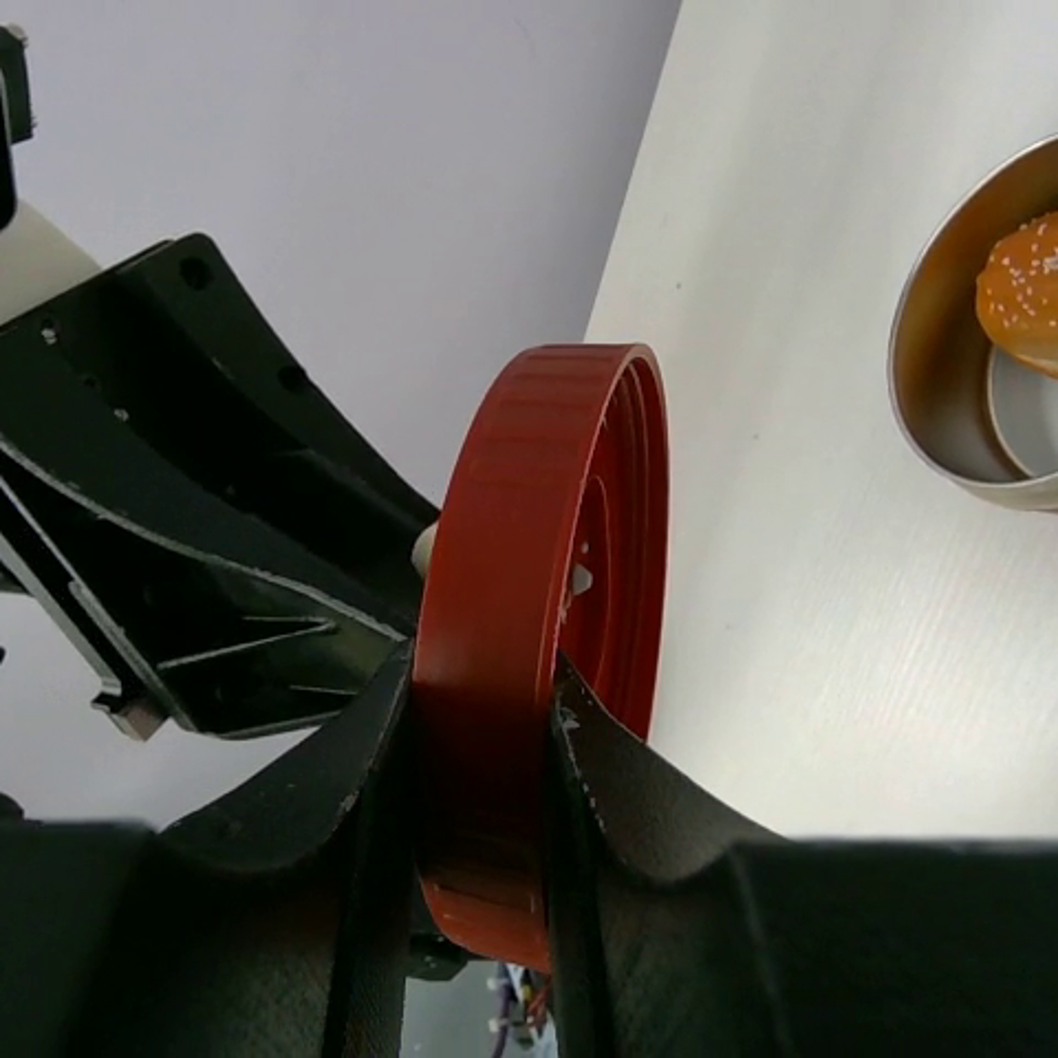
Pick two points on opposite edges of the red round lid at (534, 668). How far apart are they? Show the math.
True size ≈ 9.7 cm
Edge pixels: (499, 957), (575, 346)
Size in the image = √((575 − 499)² + (957 − 346)²) = 616 px
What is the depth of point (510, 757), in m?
0.112
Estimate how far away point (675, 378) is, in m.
0.563
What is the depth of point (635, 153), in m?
0.730
